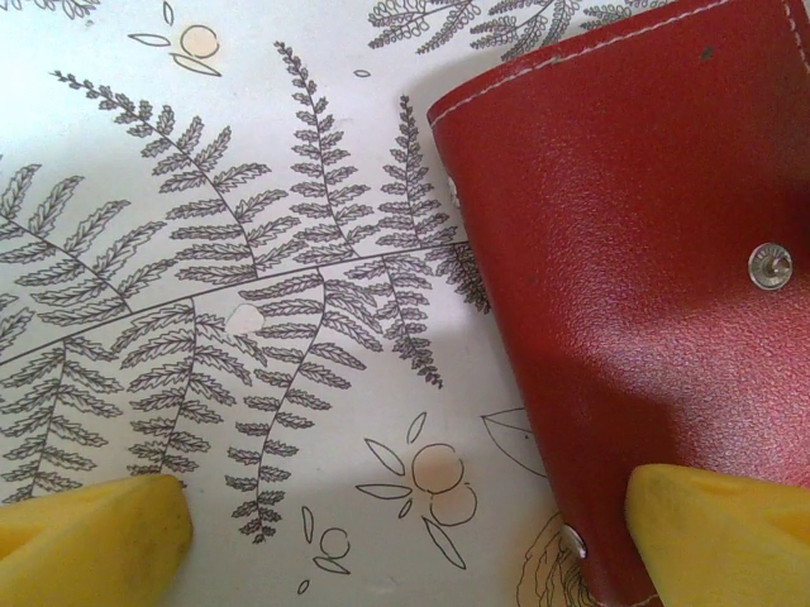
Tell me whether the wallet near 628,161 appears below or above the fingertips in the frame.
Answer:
above
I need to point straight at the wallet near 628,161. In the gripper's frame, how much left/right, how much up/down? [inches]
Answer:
right: 1.5 in, then up: 2.2 in
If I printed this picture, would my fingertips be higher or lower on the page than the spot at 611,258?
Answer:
lower
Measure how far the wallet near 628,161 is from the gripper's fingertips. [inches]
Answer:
2.8 in
